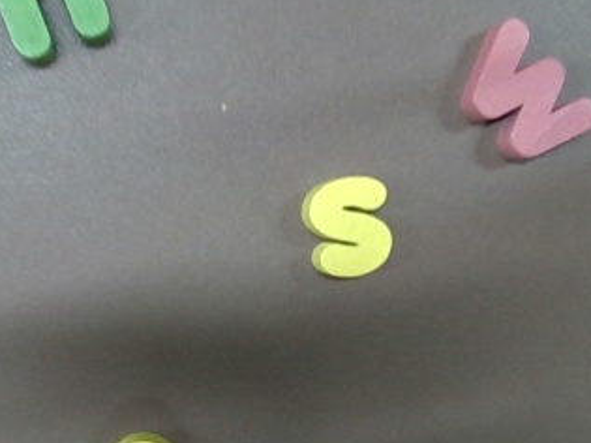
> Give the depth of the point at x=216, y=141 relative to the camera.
7.1 in or so.
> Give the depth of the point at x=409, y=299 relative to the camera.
7.6 in or so.
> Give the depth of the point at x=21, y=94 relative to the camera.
6.6 in or so.
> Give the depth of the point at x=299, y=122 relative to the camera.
7.3 in or so.
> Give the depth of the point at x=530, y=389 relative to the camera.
7.9 in or so.
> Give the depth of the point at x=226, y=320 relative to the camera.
7.1 in or so.
